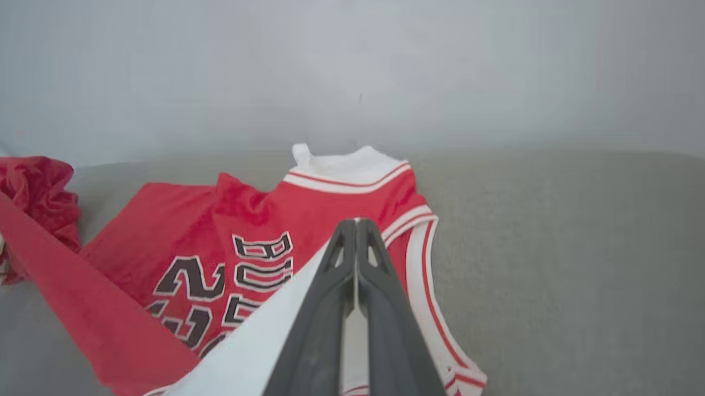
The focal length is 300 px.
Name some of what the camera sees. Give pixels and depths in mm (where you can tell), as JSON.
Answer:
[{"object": "white sleeve", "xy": [237, 368]}, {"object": "jersey", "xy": [250, 215], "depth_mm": 375}]

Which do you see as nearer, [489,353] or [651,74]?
[489,353]

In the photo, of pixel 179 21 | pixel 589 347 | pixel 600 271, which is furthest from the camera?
pixel 179 21

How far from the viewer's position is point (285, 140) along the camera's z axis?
56.0cm

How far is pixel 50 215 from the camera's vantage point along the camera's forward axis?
1.176 feet

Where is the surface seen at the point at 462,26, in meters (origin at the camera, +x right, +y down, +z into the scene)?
(0.132, -0.207, 0.353)

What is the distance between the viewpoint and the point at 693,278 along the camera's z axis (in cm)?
23.1

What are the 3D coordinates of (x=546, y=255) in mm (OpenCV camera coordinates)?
(178, 53, 269)

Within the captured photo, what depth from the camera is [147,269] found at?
13.84 inches

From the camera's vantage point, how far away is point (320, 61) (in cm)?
43.2

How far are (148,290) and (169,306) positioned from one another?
4.1 centimetres

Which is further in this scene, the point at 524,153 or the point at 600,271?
the point at 524,153

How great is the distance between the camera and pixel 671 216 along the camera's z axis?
0.280 metres

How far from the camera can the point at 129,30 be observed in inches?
18.53

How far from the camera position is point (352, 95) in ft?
1.503

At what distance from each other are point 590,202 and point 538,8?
0.222 metres

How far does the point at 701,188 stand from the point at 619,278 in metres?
0.187

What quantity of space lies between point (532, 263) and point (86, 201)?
0.662m
